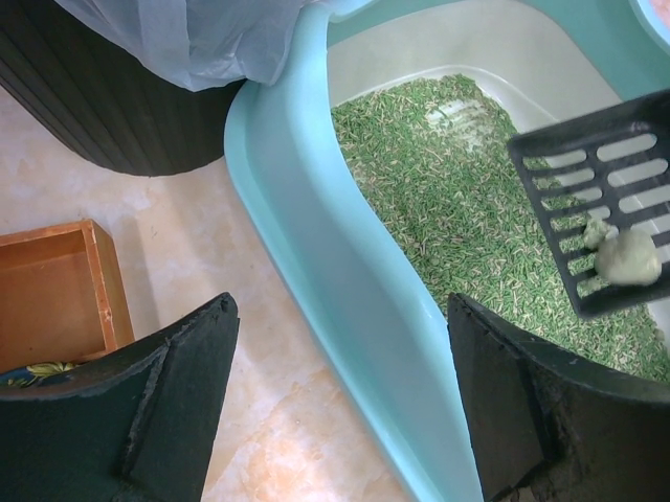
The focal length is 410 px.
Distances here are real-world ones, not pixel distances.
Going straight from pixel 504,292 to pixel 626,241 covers 14.8 cm.
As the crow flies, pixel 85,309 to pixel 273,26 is 24.5 cm.
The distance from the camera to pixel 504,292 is 34.0 cm.
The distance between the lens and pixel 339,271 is 20.8 cm.
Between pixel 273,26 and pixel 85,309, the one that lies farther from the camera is pixel 85,309.
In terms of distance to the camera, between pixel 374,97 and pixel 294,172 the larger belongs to pixel 374,97.
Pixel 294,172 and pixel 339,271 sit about 5.5 cm from each other.
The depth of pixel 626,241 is 19.7 cm.
